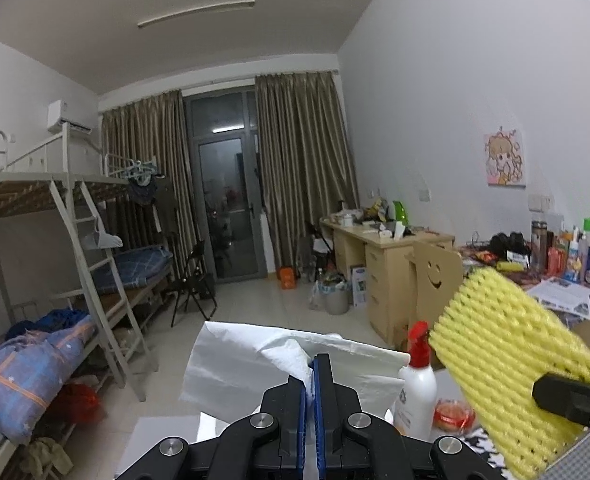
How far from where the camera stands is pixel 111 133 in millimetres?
3296

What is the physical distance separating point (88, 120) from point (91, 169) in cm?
71.8

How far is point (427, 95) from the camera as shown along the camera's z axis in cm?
185.7

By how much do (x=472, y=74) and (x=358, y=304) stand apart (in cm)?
213.7

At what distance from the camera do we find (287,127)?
3608mm

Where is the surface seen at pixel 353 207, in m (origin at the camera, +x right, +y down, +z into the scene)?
(0.758, -0.430, 3.782)

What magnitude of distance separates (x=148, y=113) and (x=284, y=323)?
3219mm

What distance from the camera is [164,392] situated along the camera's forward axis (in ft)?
5.225

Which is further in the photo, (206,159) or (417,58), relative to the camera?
(206,159)

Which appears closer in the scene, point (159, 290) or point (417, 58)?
point (417, 58)

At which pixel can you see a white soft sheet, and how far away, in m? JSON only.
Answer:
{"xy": [258, 365], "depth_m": 0.114}

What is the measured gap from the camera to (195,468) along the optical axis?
0.056m

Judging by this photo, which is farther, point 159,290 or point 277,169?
point 277,169

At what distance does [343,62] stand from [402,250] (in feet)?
9.745

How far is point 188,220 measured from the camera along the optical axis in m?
3.581

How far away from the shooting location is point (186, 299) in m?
3.135

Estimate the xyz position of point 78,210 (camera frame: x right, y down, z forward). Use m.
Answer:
(-2.505, -0.451, 2.717)

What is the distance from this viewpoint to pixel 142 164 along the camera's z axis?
282.5 cm
